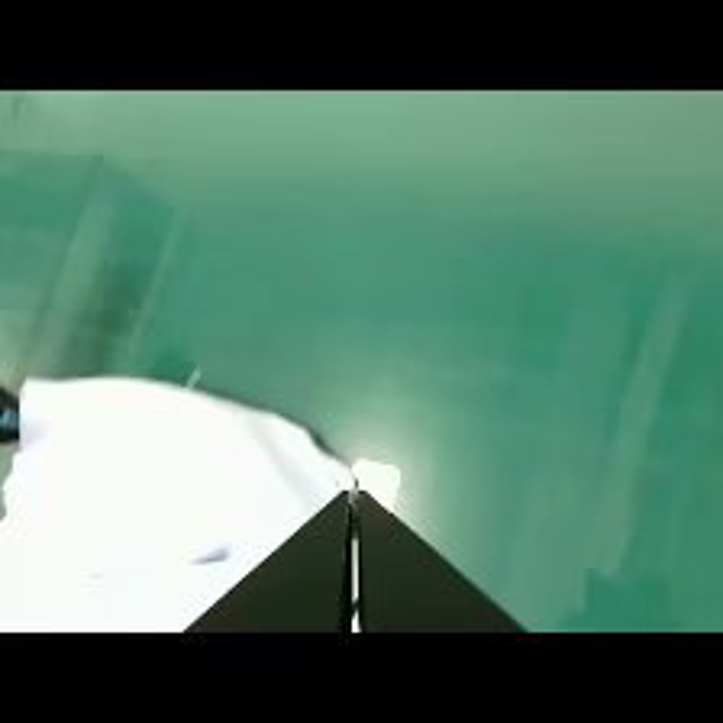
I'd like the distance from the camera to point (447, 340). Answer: 51.0 centimeters, roughly.
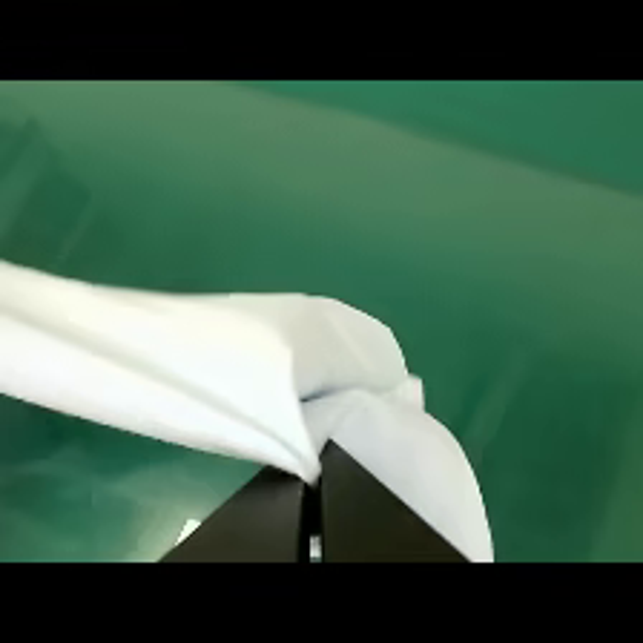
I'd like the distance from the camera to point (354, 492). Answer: 13.2 centimeters, roughly.
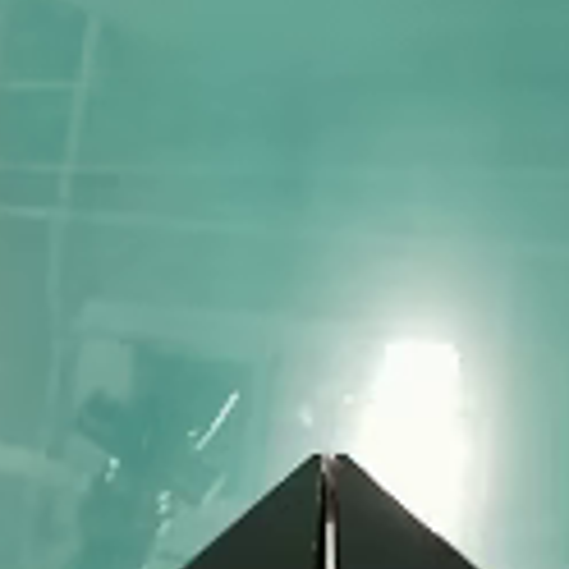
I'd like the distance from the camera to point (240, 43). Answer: 46.3 centimeters, roughly.
